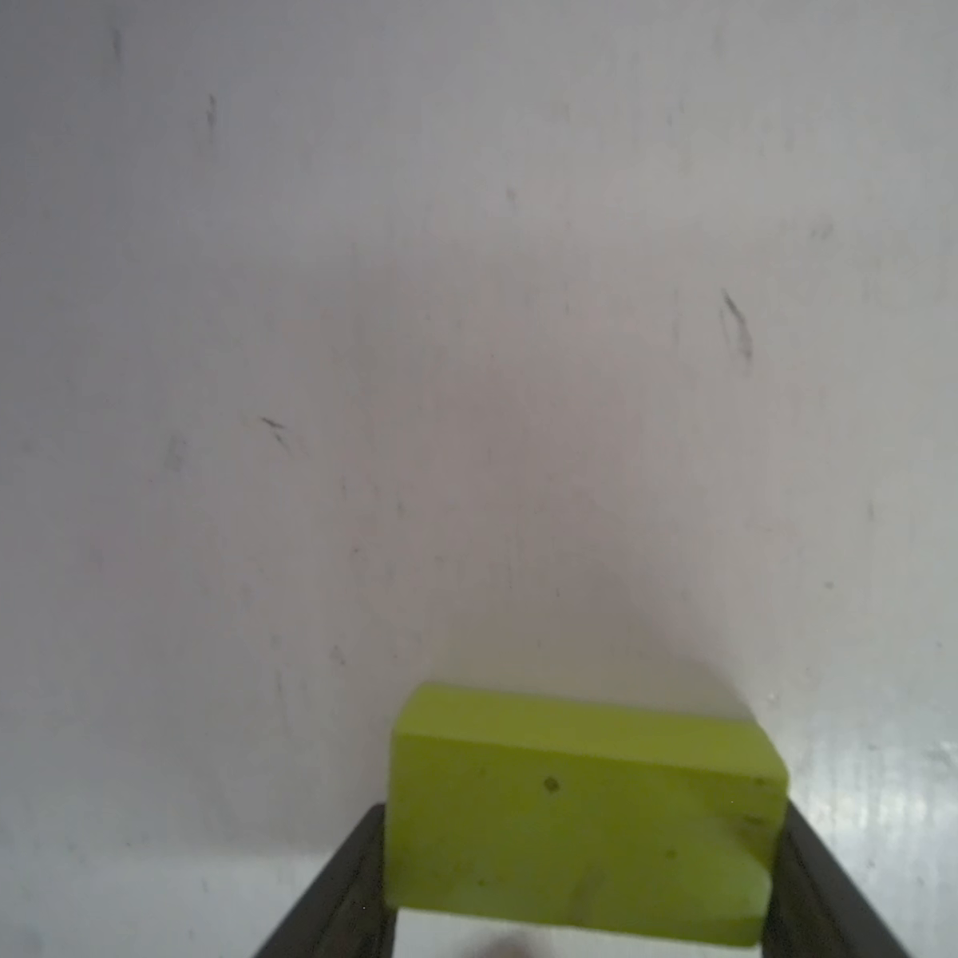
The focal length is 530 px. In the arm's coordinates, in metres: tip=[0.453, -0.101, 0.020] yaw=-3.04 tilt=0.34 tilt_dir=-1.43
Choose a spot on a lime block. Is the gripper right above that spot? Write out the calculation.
Lime block: pixel (583, 817)
Where the gripper would land: (546, 815)
Gap right in the image ≈ 0.005 m
Gap up in the image ≈ 0.012 m
Image right, in the arm's axes = (cos(yaw), sin(yaw)) = (cos(-3.04), sin(-3.04)) = (-0.995, -0.101)
Image up, in the arm's axes = (-sin(yaw), cos(yaw)) = (0.101, -0.995)
Move = gap right × image right + gap up × image up = 0.005 × (-0.995, -0.101) + 0.012 × (0.101, -0.995) = (-0.004, -0.012) m
Target = tip + move = (0.453, -0.101) + (-0.004, -0.012) = (0.449, -0.113) m
Distance to move = √((-0.004)² + (-0.012)²) = 0.013 m
Lined up (within 0.02 m)? 0.013 < 0.02, so yes
